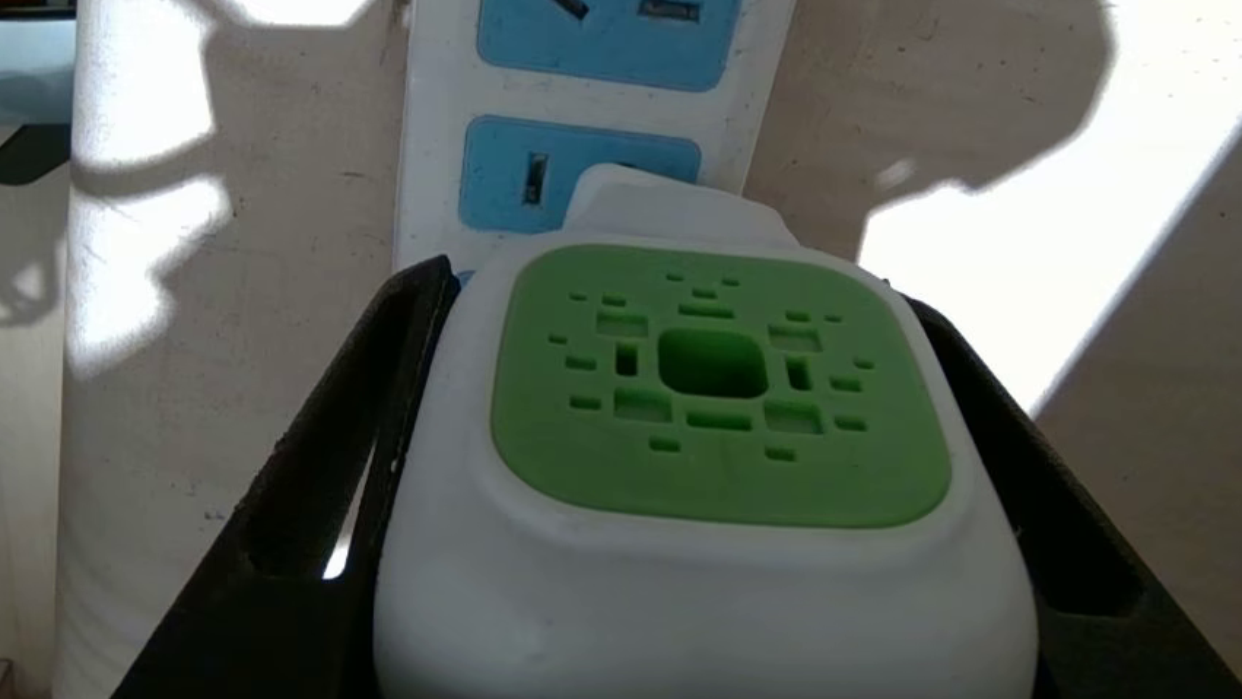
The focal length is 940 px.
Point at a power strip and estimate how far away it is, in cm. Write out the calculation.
Position in the image: (445, 32)
Edges: (410, 27), (781, 50)
Size in pixels = sqrt((781 - 410)^2 + (50 - 27)^2) = 372 px
Real size: about 5.4 cm
Depth = focal length * real size / size in pixels = 940 * 5.4 / 372 = 13.6 cm
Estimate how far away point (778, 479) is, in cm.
7.1
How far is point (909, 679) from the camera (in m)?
0.07
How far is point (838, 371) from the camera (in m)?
0.08
